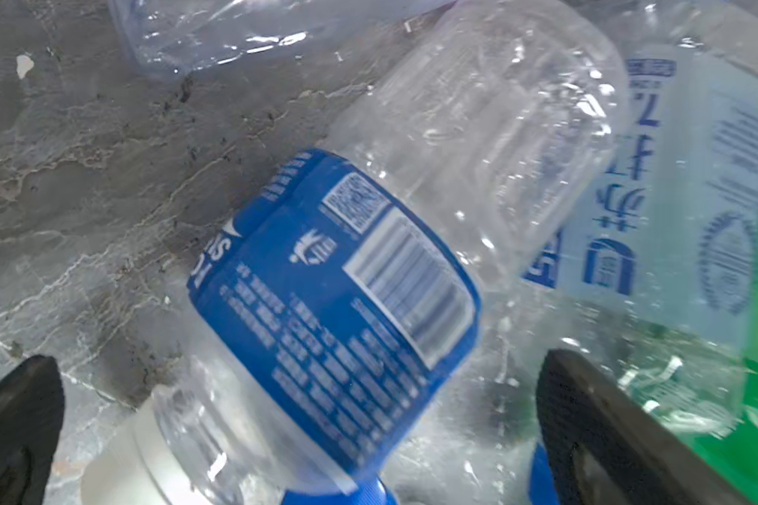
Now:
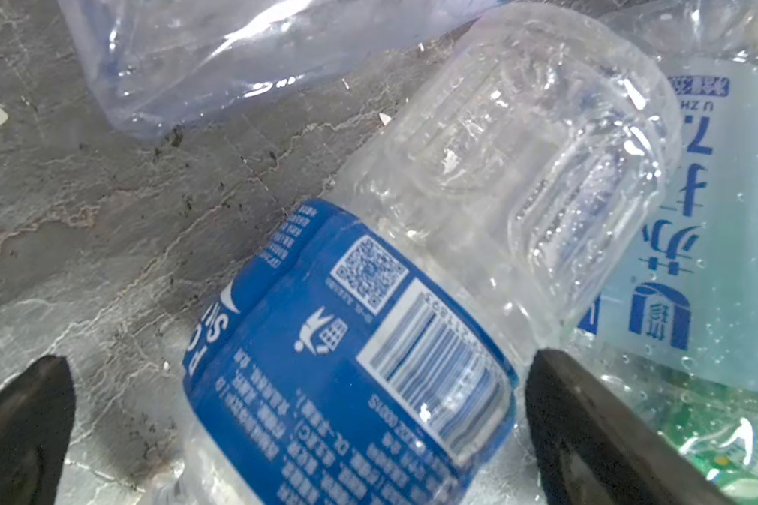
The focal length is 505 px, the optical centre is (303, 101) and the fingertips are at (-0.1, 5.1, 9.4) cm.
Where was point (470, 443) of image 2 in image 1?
[437, 348]
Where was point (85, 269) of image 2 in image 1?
[97, 206]
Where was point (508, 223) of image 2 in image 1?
[476, 169]
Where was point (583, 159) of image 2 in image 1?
[544, 117]
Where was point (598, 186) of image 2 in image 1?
[555, 141]
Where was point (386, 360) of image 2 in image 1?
[368, 270]
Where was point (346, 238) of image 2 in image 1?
[336, 174]
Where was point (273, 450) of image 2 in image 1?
[269, 340]
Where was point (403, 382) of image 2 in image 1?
[382, 290]
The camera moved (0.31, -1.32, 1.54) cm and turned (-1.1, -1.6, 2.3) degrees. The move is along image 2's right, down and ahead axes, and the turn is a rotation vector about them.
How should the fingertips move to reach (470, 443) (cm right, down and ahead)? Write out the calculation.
In image 1: (437, 348)
Lens distortion: small
Without the rotation = (437, 348) rotated by (1.1, 1.6, -2.3) degrees = (461, 332)
Disparity in y = 332 - 443 = -111 px
Pixels from centre = 332 - 101 = 231 px
Depth = (focal length * move down - pixels from centre * move ahead) / disparity = (505 * (-1.32) - 231 * 1.54) / (-111) = (-666.6 - 355.74) / (-111) = -1022.34 / (-111) = 9.2 cm
Right of the camera: about 3.0 cm
Down from the camera: about 5.8 cm
From the fingertips = (right, down, depth) - fingertips = (3.0, 5.8, 9.2) - (-0.1, 5.1, 9.4) = (3.1, 0.7, -0.2) cm
Between the fingers? maybe
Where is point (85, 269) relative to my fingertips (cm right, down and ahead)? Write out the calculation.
In image 1: (97, 206)
Lens distortion: small
Without the rotation = (97, 206) rotated by (1.1, 1.6, -2.3) degrees = (118, 203)
Disparity in y = 203 - 269 = -66 px
Pixels from centre = 203 - 101 = 102 px
Depth = (focal length * move down - pixels from centre * move ahead) / disparity = (505 * (-1.32) - 102 * 1.54) / (-66) = (-666.6 - 157.08) / (-66) = -823.68 / (-66) = 12.5 cm
Right of the camera: about -5.4 cm
Down from the camera: about 3.9 cm
From the fingertips = (right, down, depth) - fingertips = (-5.4, 3.9, 12.5) - (-0.1, 5.1, 9.4) = (-5.3, -1.2, 3.1) cm
Between the fingers? no
